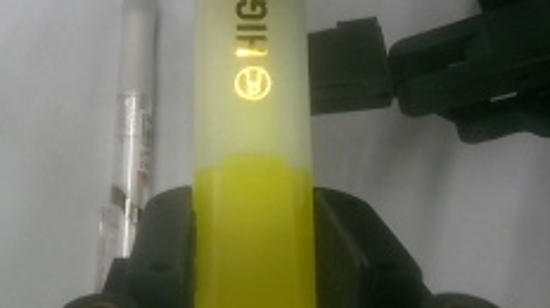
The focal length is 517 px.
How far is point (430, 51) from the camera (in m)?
0.130
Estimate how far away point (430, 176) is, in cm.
18.2
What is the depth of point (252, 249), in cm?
8.3
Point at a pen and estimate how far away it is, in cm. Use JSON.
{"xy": [133, 117], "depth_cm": 16.2}
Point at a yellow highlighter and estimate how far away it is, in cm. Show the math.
Location: (254, 271)
Opposite edges: (197, 149), (308, 147)
Apparent span = sqrt((308 - 197)^2 + (149 - 147)^2) = 111 px
Physical span: about 1.9 cm
Depth = focal length * physical span / apparent span = 517 * 1.9 / 111 = 8.8 cm
